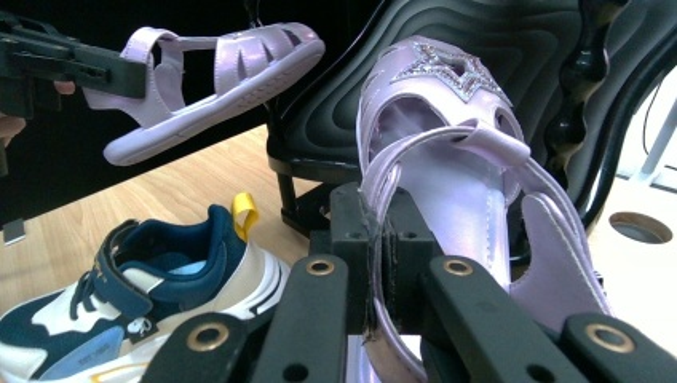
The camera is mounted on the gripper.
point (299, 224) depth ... 37.9cm
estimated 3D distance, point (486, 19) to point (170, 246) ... 34.3cm
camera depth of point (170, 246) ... 28.5cm
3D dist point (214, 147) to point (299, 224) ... 28.2cm
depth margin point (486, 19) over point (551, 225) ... 23.5cm
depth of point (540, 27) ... 28.7cm
